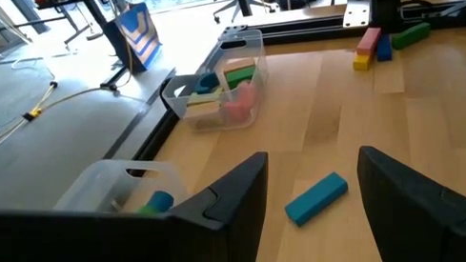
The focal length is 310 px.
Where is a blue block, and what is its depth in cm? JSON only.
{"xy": [315, 198], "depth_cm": 35.2}
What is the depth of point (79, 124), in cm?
232.6
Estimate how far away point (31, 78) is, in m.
3.280
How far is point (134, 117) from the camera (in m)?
2.226
